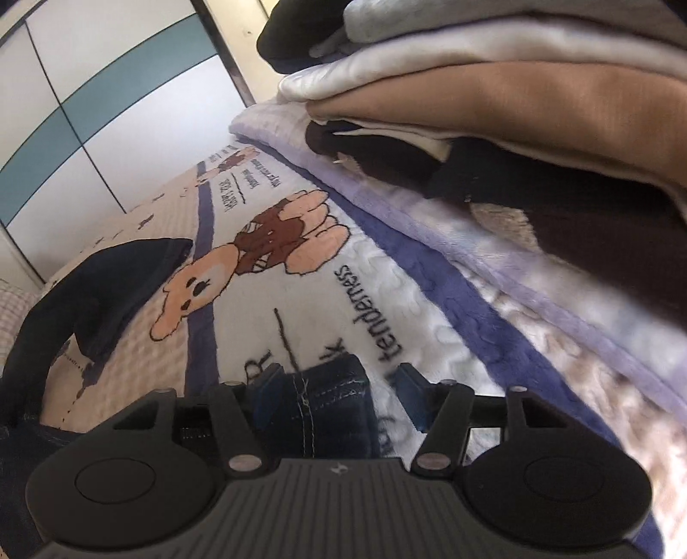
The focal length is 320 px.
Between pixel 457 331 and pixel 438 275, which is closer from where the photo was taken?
pixel 457 331

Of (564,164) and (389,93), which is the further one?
(389,93)

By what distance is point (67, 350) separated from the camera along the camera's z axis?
1.255 ft

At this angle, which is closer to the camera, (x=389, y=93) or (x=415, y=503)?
(x=415, y=503)

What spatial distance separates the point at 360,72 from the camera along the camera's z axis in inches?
6.45

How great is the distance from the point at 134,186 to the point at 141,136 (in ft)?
0.91

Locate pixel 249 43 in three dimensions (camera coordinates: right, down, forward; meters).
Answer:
(-0.930, -2.585, 2.490)

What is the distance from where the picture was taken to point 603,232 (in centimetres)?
8.3

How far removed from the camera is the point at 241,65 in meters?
1.31

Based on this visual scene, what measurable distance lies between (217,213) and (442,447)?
0.51 m

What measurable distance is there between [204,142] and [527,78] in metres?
1.72

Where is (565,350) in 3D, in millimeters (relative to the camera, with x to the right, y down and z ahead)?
(109, 28, 124)

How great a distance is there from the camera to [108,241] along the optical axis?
2.709 ft

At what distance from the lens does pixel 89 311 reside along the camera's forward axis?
1.183 ft

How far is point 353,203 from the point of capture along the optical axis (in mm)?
297

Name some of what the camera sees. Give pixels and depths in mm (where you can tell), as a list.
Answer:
- stitched denim hem (326, 400)
- cartoon blanket (265, 267): 281 mm

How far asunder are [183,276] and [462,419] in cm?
35.2

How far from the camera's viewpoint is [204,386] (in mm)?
207
